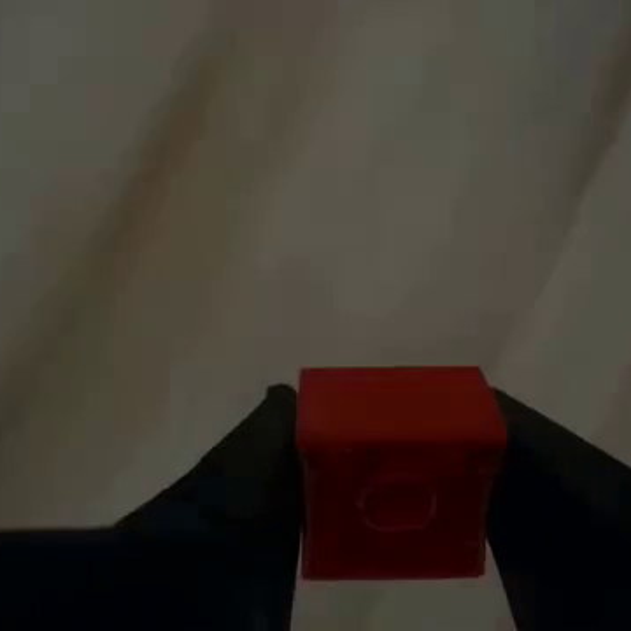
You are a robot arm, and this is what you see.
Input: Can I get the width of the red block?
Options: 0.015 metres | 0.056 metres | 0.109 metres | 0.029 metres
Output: 0.029 metres
